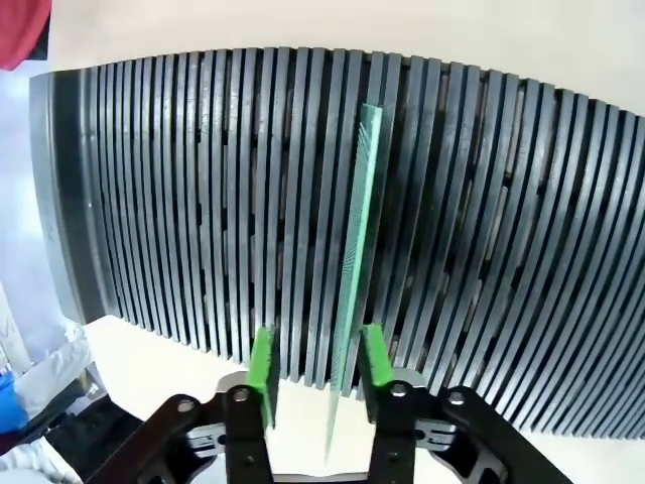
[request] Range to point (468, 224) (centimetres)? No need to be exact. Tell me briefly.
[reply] 15 cm from the camera.
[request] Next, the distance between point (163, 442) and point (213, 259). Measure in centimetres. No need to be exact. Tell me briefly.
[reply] I get 12 cm.
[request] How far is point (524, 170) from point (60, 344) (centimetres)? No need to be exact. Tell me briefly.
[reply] It's about 260 cm.
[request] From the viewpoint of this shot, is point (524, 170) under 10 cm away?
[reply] no
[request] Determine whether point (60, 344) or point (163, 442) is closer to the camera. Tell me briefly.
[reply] Point (163, 442).
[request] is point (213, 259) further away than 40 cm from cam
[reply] no
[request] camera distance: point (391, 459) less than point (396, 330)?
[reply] yes
